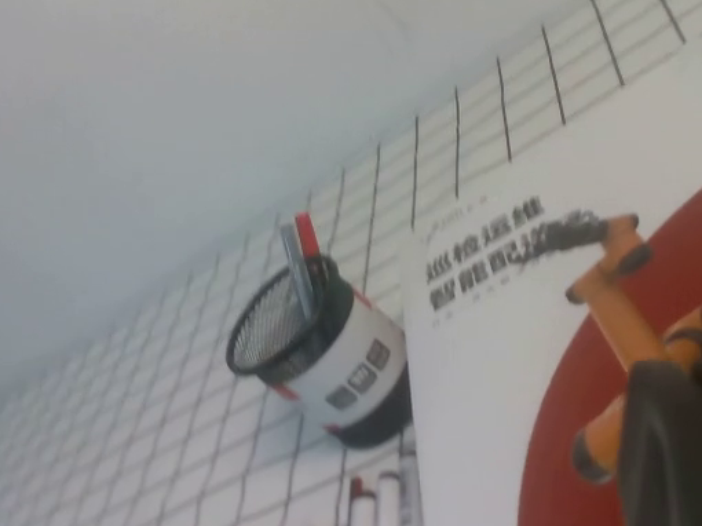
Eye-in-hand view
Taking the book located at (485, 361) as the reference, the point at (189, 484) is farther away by 10.2 in.
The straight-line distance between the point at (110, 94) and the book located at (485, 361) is 22.8 in.
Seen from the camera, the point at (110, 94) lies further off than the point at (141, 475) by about 4.7 in.
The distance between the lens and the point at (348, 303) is 19.3 in.
